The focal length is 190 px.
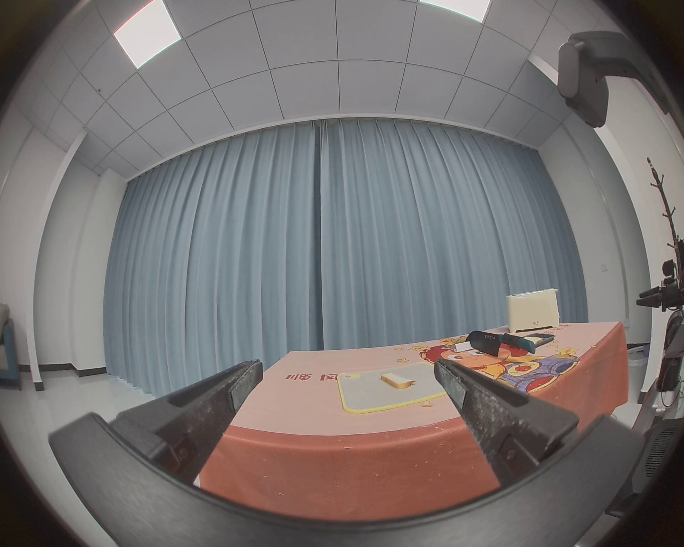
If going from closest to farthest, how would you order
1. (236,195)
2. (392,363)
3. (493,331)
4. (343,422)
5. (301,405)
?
(343,422)
(301,405)
(392,363)
(493,331)
(236,195)

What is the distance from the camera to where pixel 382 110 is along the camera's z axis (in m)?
1.57

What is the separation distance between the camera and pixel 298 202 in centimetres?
143.7

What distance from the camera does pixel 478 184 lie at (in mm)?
1467

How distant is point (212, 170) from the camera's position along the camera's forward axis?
1.57 meters

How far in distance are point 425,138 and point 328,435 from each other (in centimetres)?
234.3

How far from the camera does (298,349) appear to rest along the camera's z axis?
4.056 feet

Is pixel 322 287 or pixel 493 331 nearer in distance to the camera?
pixel 493 331

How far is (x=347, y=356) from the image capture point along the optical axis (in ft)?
2.13

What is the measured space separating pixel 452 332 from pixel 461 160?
1.69 meters

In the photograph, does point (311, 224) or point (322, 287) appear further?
point (311, 224)

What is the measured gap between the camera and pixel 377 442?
187 mm

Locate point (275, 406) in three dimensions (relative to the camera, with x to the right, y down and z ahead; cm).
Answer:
(-12.2, 24.8, 29.1)

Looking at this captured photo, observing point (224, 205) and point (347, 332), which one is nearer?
point (347, 332)

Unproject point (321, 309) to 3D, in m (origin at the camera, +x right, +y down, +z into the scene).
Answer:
(-0.139, 0.254, 1.298)

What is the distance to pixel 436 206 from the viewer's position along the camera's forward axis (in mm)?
1425

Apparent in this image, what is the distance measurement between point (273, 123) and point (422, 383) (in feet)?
7.98

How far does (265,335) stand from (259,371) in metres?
1.35

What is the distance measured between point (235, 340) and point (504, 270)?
2.31m

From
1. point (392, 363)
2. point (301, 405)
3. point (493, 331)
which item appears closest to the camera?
point (301, 405)

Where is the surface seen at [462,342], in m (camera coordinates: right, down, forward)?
(0.490, 0.277, 0.646)

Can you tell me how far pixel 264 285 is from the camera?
4.390ft

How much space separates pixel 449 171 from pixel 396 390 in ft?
6.29
